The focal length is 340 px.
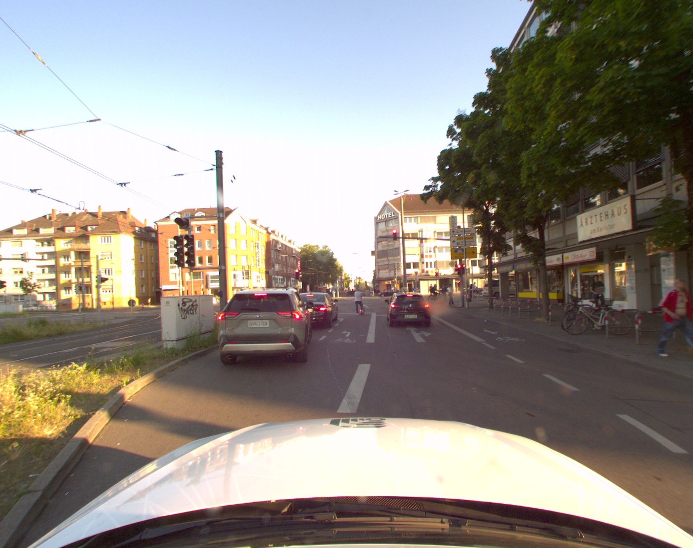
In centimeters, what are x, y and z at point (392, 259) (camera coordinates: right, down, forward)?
(969, -279, 7025)

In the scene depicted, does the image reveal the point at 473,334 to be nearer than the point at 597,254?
Yes

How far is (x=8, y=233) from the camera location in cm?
7445

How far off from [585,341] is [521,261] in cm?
1481

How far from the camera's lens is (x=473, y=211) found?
68.6ft

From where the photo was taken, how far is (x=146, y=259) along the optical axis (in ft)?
254

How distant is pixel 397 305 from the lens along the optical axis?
1396cm

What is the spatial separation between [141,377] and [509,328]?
39.3 feet

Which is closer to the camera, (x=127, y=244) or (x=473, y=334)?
(x=473, y=334)

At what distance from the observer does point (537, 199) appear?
10.7 meters

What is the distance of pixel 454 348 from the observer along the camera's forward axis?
29.1 feet

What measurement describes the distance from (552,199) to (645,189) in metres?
6.79

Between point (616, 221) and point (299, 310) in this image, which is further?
point (616, 221)

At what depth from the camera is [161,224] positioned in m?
69.8

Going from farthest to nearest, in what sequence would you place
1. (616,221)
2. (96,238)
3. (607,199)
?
(96,238), (607,199), (616,221)

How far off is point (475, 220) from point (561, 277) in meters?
6.51

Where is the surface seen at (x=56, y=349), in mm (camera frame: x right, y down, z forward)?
(-9344, 2418, 11119)

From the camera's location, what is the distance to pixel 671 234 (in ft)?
23.4

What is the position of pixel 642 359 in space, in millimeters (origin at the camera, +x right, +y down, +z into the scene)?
(5871, 1677, 6558)

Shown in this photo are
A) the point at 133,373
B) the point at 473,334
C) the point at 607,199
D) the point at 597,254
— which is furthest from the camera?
the point at 597,254

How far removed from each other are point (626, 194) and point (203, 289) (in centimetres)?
6965

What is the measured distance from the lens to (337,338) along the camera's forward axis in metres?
11.3

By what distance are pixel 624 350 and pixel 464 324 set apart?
712 centimetres
